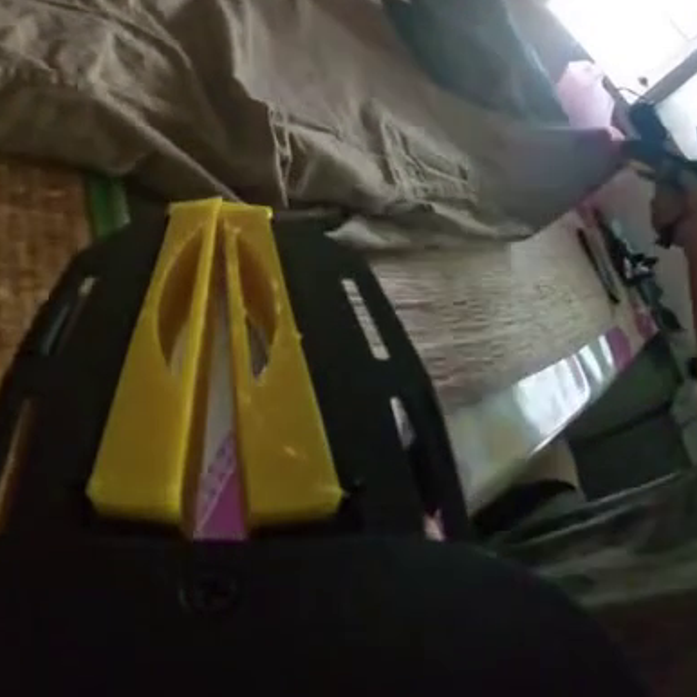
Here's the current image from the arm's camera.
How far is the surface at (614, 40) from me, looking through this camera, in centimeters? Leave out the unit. 170.8
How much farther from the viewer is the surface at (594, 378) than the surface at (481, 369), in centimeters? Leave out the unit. 32.7
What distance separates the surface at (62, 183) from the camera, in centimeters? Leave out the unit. 24.5
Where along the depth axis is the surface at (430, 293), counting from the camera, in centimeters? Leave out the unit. 55.7
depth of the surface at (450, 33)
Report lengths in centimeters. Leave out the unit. 83.3
